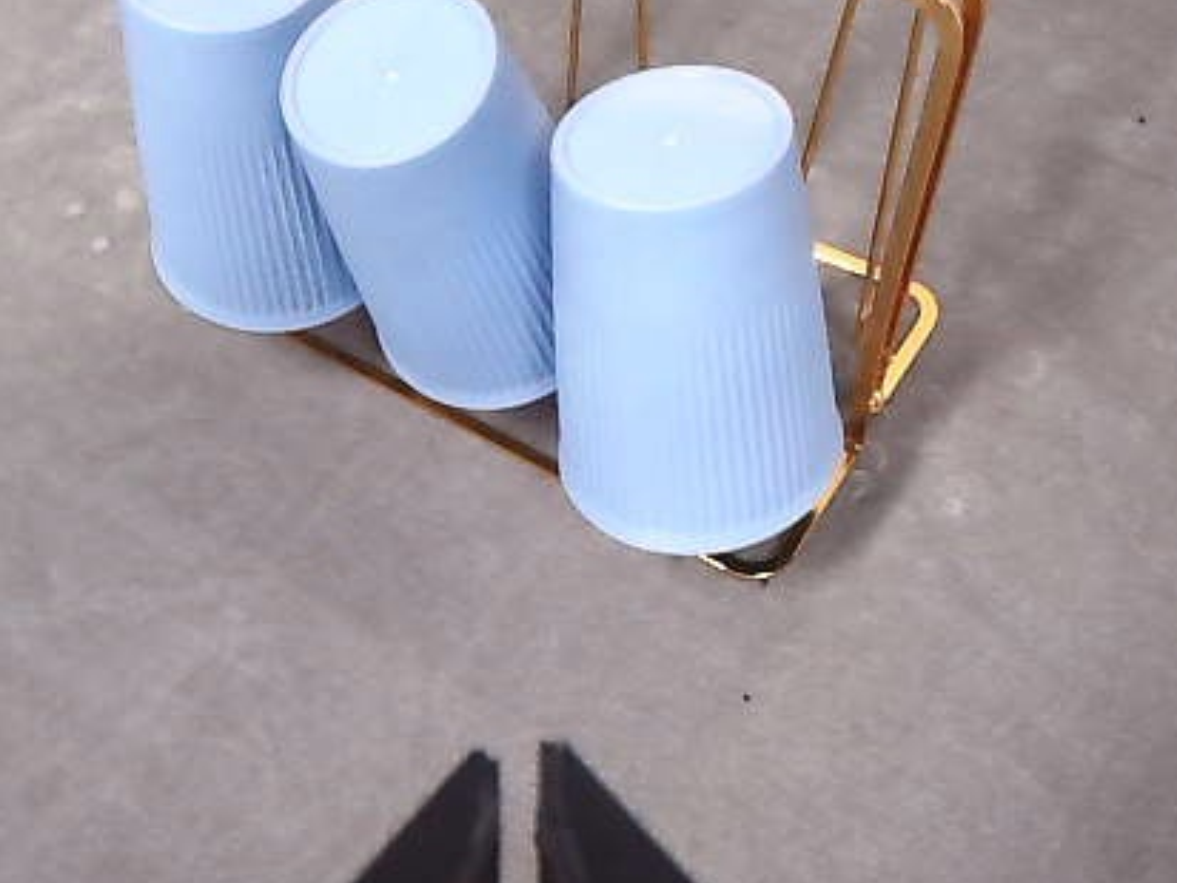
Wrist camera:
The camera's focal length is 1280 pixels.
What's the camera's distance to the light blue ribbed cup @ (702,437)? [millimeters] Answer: I'd say 320 mm.
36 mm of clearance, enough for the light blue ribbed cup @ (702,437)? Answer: No.
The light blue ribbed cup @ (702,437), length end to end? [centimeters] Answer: It measures roughly 12.4 cm.
